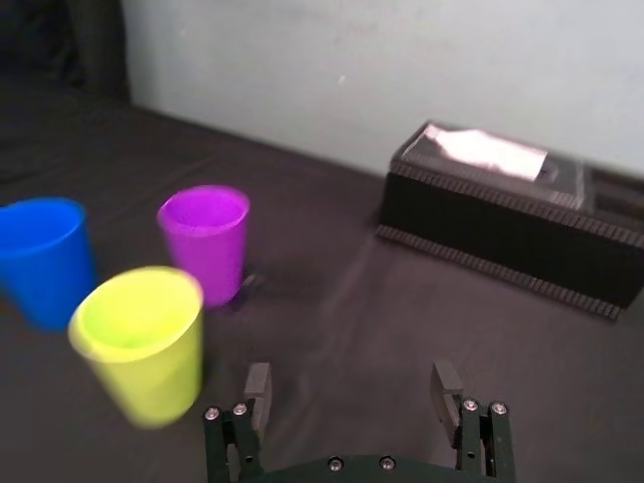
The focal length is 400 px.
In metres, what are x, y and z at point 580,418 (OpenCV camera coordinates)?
(0.181, 0.121, 0.279)

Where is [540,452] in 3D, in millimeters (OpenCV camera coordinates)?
(140, 134, 256)

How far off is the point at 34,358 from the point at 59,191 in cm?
24.4

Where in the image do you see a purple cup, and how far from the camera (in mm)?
(206, 243), 281 mm

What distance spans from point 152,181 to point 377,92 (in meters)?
0.467

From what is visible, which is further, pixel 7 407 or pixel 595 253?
pixel 595 253

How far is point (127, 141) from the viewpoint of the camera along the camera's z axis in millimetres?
569

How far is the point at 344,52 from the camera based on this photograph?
0.747 m

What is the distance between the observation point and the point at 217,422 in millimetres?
148

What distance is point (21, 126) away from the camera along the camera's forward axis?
1.891 feet

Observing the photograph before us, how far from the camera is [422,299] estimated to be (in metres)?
0.363

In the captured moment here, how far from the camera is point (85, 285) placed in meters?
0.298

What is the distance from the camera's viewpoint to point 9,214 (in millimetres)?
280

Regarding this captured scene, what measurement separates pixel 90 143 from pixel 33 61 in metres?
0.424

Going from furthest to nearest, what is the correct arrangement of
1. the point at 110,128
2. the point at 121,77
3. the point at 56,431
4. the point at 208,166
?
the point at 121,77 > the point at 110,128 > the point at 208,166 > the point at 56,431

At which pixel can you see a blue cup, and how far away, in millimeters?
(43, 259), 258 millimeters

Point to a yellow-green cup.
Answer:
(141, 341)

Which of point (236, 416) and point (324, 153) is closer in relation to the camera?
point (236, 416)

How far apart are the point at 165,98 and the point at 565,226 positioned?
3.209 ft

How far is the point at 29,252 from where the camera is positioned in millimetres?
249

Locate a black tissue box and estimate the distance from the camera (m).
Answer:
(503, 216), 0.355 m
